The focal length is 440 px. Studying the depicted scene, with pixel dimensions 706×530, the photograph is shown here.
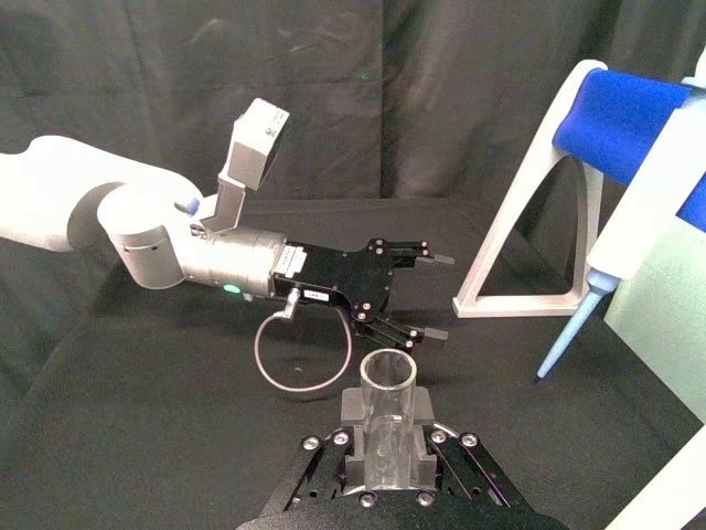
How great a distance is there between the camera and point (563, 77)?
2.284ft

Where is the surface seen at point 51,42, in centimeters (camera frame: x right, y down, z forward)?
(-45.5, -33.8, 65.1)

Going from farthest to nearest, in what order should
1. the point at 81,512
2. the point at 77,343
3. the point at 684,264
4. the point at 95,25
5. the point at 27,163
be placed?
the point at 684,264, the point at 95,25, the point at 77,343, the point at 27,163, the point at 81,512

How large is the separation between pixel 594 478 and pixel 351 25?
64.4cm

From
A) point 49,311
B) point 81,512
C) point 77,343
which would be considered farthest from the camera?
point 49,311

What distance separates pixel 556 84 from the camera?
27.59 inches

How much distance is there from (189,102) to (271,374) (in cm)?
50.0

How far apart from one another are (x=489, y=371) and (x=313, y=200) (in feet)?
1.540

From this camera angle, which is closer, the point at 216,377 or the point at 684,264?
the point at 216,377

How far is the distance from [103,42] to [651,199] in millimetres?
745

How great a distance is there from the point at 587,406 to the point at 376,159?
51.2 cm

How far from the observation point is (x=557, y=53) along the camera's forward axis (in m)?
0.679

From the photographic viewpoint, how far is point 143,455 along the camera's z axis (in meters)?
0.343

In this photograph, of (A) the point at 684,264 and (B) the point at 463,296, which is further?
(A) the point at 684,264

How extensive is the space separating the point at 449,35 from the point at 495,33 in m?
0.071

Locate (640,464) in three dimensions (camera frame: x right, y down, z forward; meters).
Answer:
(0.236, 0.163, 0.353)

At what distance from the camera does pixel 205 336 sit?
46.3cm

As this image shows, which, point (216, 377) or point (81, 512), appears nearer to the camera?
point (81, 512)

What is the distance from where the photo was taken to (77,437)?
1.162 feet

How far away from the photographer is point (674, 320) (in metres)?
0.765

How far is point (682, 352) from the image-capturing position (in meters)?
0.757

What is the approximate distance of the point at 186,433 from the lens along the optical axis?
1.186ft

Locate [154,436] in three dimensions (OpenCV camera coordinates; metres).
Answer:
(-0.163, 0.142, 0.358)
